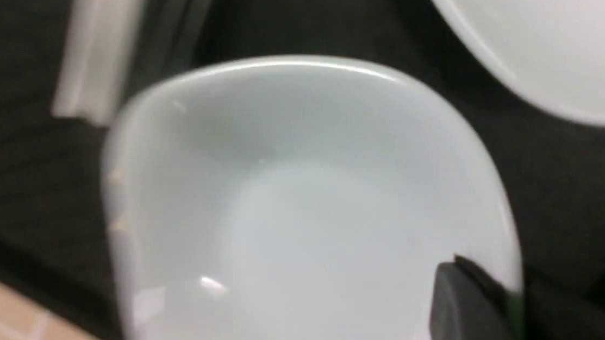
Give the depth of the spot at (479, 309) relative to the camera. Report lengths in centimetres. 9.0 cm.
Ranking the spot at (16, 165) and the plate located at (299, 201) by distance from the camera, which comes out farther? The spot at (16, 165).
Any idea how far the spot at (209, 334) is from the plate located at (299, 201)? Report lengths in centimetres. 4.7 cm.
Report the depth value at the spot at (61, 174). Report lengths in centimetres. 17.8 cm.
how far away is the spot at (222, 262) from the camera in this shot
Report lengths in centimetres. 14.7 cm.
Figure out whether the spot at (209, 334) or the spot at (484, 48) is nearer the camera. The spot at (484, 48).
